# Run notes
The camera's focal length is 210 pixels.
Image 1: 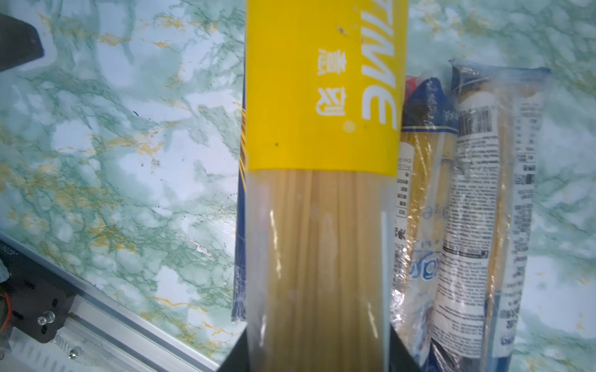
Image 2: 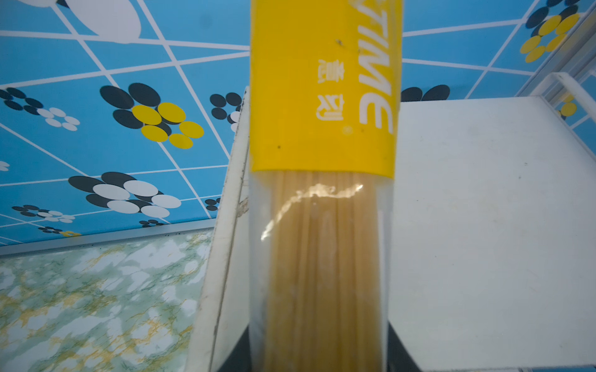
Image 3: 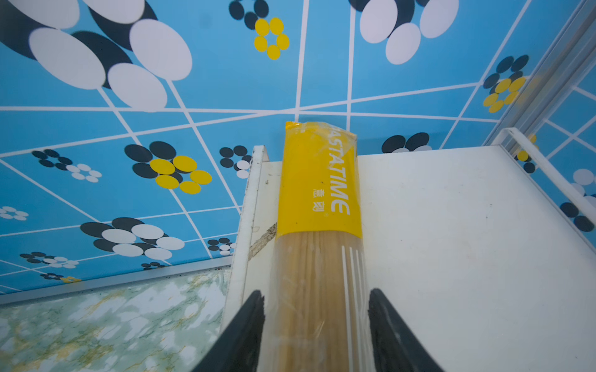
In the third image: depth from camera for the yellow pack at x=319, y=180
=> I'd say 0.186 m.
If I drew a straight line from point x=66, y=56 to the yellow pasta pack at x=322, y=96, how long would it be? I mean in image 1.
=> I get 0.326 m.
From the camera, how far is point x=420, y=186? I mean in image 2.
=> 0.157 m or so.
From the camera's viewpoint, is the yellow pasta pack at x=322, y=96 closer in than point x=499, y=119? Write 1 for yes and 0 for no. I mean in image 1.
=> 1
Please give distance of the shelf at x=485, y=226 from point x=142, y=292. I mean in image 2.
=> It's about 0.595 m.
